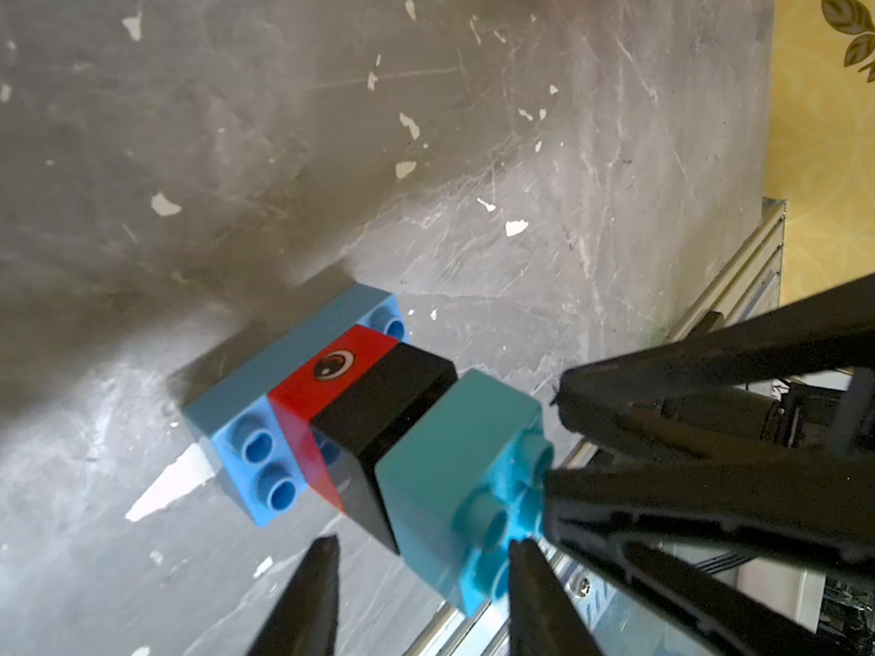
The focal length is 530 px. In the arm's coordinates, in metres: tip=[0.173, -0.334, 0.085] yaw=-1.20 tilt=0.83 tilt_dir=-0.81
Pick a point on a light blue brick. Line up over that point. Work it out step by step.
Light blue brick: pixel (462, 472)
Spot straight below the gripper: (266, 457)
Error right in the image ~ 0.012 m
Error up in the image ~ 0.014 m (measured in the arm's xy plane; from this camera angle, the point appears below the landing spot)
Image right, in the arm's axes = (cos(yaw), sin(yaw)) = (cos(-1.20), sin(-1.20)) = (0.362, -0.932)
Image up, in the arm's axes = (-sin(yaw), cos(yaw)) = (0.932, 0.362)
Move = error right * image right + error up * image up = 0.012 * (0.362, -0.932) + 0.014 * (0.932, 0.362) = (0.017, -0.006) m
New position = tip + move = (0.173, -0.334) + (0.017, -0.006) = (0.190, -0.340) m
Length of the move = sqrt(0.017**2 + (-0.006)**2) = 0.018 m
Lined up before moving (within 0.02 m)? 0.018 < 0.02, so yes
